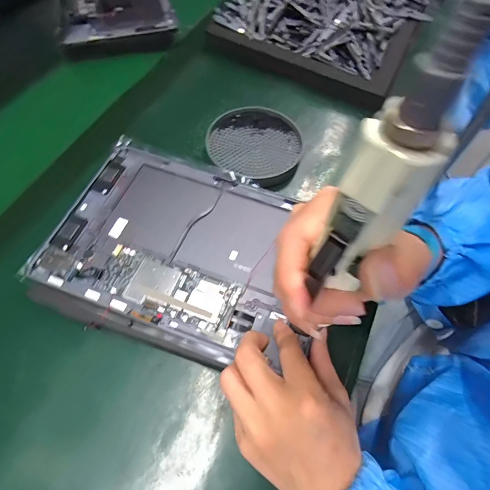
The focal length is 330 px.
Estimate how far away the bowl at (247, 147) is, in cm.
40.3
